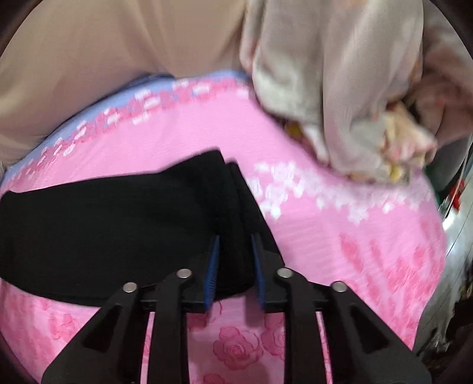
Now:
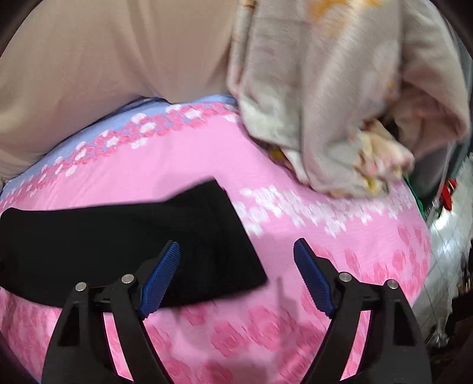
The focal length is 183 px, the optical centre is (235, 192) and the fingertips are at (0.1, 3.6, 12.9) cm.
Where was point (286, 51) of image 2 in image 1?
[305, 20]
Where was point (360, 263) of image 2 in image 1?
[384, 257]
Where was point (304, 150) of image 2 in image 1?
[325, 126]
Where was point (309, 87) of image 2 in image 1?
[331, 58]
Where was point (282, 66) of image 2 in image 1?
[300, 35]
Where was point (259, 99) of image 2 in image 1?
[275, 69]
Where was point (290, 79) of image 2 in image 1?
[309, 50]
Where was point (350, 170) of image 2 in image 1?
[374, 153]
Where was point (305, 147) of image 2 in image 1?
[327, 123]
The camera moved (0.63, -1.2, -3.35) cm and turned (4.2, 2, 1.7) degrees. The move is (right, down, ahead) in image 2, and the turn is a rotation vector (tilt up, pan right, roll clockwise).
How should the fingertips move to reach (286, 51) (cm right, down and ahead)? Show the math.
Match in image 1: (305, 20)
Lens distortion: too large to triangulate
Estimated depth ≈ 19.3 cm
Right of the camera ≈ 7.2 cm
Down from the camera ≈ -20.0 cm
Offset = (right, down, depth) − fingertips = (7.2, -20.0, 19.3) − (0.1, 3.6, 12.9) = (7.1, -23.6, 6.4) cm
Between the fingers? no
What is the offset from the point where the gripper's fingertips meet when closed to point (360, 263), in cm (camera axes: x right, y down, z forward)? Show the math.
Match in image 1: (384, 257)
Lens distortion: too large to triangulate
Estimated depth ≈ 17.5 cm
Right of the camera ≈ 15.4 cm
Down from the camera ≈ 8.8 cm
Offset = (right, down, depth) − fingertips = (15.4, 8.8, 17.5) − (0.1, 3.6, 12.9) = (15.3, 5.2, 4.6) cm
Between the fingers? no
